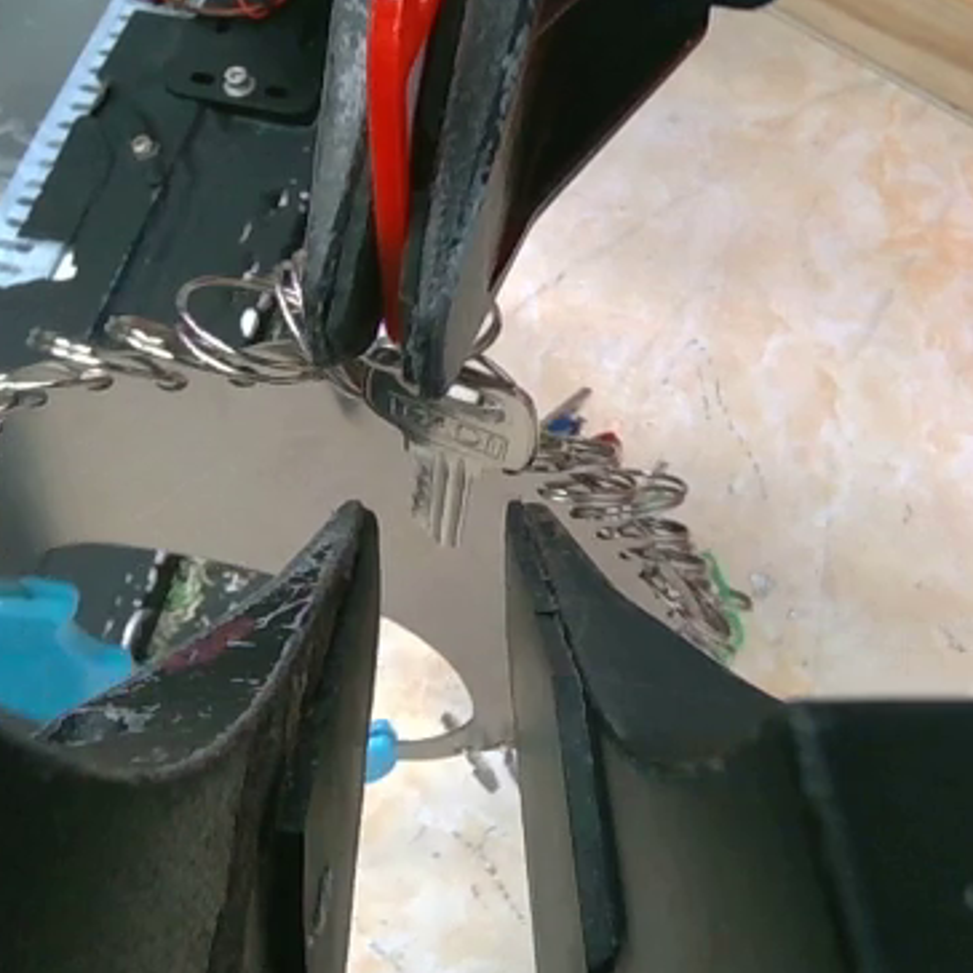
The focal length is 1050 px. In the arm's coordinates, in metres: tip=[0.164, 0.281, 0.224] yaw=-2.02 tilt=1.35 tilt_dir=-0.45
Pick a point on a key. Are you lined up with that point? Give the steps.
Key: at (482, 429)
Spot straight below the gripper: (446, 527)
Gap right in the image ≈ 0.006 m
Gap up in the image ≈ 0.016 m
Image right, in the arm's axes = (cos(yaw), sin(yaw)) = (cos(-2.02), sin(-2.02)) = (-0.434, -0.901)
Image up, in the arm's axes = (-sin(yaw), cos(yaw)) = (0.901, -0.434)
Move = gap right * image right + gap up * image up = 0.006 * (-0.434, -0.901) + 0.016 * (0.901, -0.434) = (0.012, -0.012) m
New position = tip + move = (0.164, 0.281) + (0.012, -0.012) = (0.176, 0.269) m
Length of the move = sqrt(0.012^2 + (-0.012)^2) = 0.017 m
Lined up (within 0.02 m)? 0.017 < 0.02, so yes
